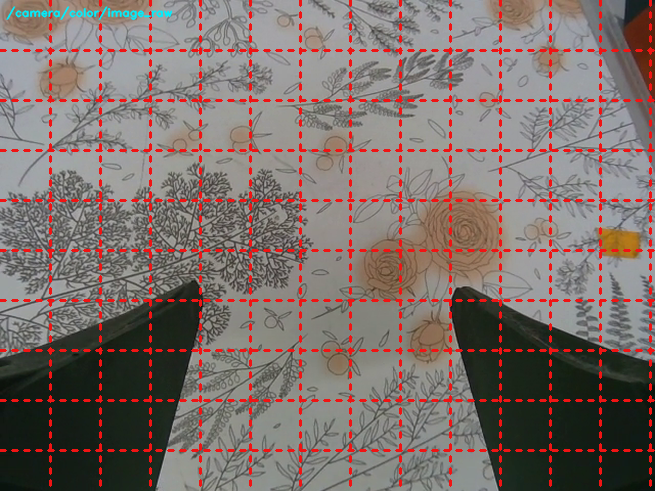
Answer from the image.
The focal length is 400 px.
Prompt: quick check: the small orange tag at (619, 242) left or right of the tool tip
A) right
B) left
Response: A)

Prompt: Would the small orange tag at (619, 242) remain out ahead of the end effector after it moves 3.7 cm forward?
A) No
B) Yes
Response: B)

